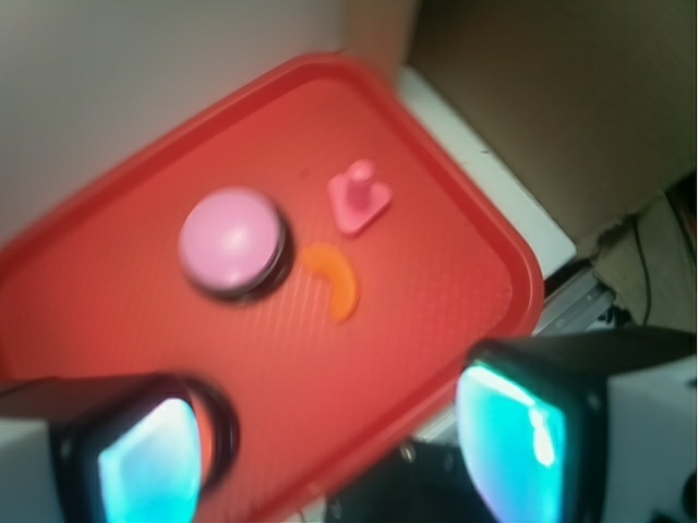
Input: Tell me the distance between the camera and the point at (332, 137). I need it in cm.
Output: 31.2 cm.
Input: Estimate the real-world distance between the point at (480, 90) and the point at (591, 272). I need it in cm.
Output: 16.9 cm.
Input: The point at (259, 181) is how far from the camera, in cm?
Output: 30.4 cm.
